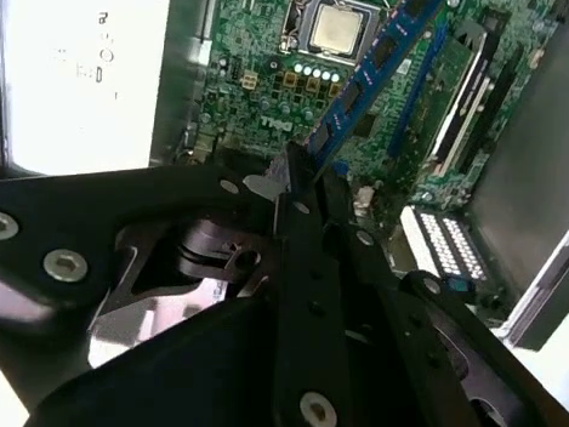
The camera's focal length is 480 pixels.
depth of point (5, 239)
0.070 m
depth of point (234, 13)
0.350 m
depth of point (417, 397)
0.076 m
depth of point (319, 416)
0.065 m
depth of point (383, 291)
0.102 m
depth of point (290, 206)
0.118 m
